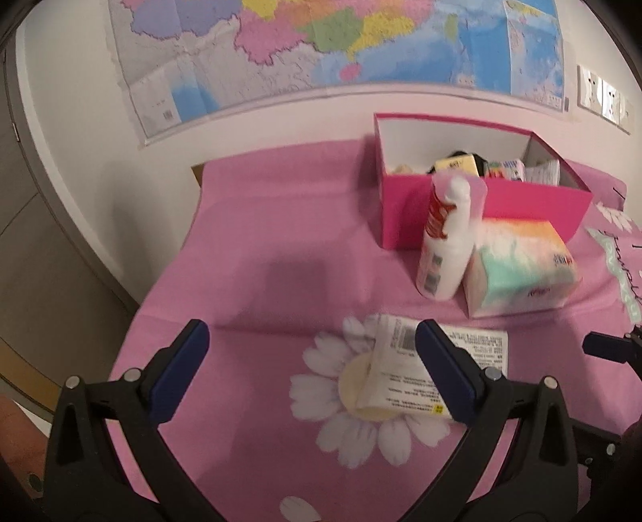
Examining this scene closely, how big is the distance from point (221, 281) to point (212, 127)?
1.063 ft

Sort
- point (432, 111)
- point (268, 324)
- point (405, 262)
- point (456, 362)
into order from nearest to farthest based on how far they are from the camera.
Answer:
point (456, 362), point (268, 324), point (405, 262), point (432, 111)

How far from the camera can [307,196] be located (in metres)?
0.384

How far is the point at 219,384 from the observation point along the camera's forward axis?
0.185m

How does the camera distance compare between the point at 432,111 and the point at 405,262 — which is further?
the point at 432,111

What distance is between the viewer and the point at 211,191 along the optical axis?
44.2cm

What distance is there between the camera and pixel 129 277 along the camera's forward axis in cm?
101.9

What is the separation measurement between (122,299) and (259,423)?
4.264 feet

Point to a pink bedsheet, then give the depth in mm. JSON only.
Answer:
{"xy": [281, 249], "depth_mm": 300}

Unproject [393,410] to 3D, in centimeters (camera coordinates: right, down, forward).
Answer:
(5.7, 10.9, 13.9)

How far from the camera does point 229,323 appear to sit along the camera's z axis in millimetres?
233

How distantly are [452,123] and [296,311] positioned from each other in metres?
0.333

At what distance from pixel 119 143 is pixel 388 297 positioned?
730 mm

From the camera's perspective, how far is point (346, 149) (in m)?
0.375

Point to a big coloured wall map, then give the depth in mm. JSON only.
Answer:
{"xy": [321, 52], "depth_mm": 286}

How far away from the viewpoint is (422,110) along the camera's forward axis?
1.040 ft

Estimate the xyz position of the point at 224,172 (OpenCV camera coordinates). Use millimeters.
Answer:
(-165, -153, 435)

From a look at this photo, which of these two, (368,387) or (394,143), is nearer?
(368,387)

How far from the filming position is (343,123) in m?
0.367
